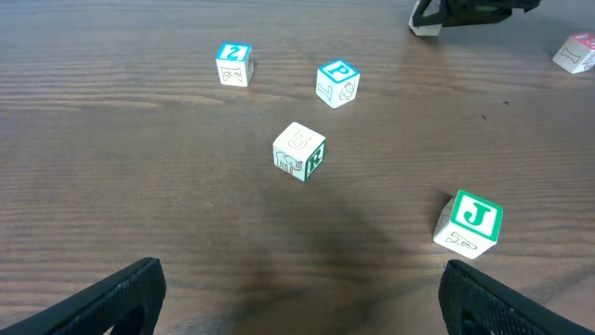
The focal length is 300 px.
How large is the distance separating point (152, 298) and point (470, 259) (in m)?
0.205

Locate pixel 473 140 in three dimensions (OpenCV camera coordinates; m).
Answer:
(0.161, -0.026, 0.278)

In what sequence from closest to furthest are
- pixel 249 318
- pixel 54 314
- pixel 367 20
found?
pixel 54 314, pixel 249 318, pixel 367 20

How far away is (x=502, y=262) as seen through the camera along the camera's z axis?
209 millimetres

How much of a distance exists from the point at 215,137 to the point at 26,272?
0.160m

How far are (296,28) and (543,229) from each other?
1.089 feet

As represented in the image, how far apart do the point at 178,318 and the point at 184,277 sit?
25 millimetres

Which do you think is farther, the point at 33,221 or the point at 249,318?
the point at 33,221

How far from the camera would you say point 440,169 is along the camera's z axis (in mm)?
256

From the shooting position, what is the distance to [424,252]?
21.2cm

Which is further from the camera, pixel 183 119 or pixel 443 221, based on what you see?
pixel 183 119

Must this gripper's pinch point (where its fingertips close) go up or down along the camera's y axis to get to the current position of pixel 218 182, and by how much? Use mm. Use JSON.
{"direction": "up", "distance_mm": 22}

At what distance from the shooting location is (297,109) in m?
0.295

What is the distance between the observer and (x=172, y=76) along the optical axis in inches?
12.56

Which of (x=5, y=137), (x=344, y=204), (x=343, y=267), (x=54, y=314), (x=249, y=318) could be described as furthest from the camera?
(x=5, y=137)

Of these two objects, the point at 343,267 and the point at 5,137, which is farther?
the point at 5,137

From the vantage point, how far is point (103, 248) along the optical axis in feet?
0.682

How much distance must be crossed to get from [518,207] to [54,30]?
53.2 cm

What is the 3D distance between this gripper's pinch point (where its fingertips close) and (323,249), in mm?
120

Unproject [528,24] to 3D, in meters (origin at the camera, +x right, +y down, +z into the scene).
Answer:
(0.311, -0.195, 0.406)

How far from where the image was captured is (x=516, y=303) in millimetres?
65

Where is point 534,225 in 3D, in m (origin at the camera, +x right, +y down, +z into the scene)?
(0.178, 0.044, 0.227)

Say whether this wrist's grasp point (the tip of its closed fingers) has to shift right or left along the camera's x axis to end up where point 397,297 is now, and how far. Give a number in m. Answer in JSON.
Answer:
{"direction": "right", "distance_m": 0.064}

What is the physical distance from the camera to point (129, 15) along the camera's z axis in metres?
0.392

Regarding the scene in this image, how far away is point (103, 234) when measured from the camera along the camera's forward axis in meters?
0.214

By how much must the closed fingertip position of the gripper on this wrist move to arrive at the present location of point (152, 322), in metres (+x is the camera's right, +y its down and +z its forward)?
(-0.043, 0.012, -0.006)

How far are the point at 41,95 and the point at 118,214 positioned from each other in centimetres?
17.9
